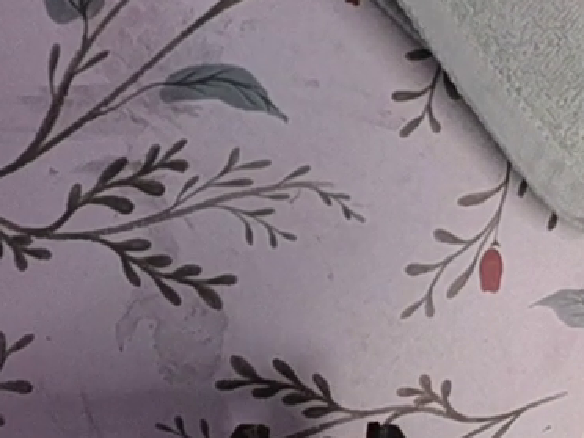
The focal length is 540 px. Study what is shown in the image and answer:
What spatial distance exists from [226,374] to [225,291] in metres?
0.018

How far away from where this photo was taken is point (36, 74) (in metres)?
0.102

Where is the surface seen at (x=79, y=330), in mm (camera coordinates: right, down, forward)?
(-44, 23, 104)

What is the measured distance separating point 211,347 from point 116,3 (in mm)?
76

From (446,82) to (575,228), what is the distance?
0.173ft

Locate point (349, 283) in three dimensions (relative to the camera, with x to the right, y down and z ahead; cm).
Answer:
(1.2, 1.4, 11.5)

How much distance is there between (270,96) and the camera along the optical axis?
112 millimetres

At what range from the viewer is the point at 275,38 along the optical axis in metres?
0.112

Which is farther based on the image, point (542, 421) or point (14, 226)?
point (542, 421)

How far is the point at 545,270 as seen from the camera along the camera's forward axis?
0.126 m

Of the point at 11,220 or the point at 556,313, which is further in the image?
the point at 556,313

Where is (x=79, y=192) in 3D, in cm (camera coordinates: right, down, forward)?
(-4.4, -0.5, 10.4)

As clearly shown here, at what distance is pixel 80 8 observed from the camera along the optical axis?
104 mm

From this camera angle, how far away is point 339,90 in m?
0.115

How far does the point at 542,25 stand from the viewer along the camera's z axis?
0.410 ft

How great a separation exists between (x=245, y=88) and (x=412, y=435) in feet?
0.288

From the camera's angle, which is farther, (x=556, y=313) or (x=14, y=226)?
(x=556, y=313)

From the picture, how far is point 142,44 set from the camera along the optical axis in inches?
4.20

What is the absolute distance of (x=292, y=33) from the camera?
0.113 meters

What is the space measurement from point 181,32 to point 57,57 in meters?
0.028
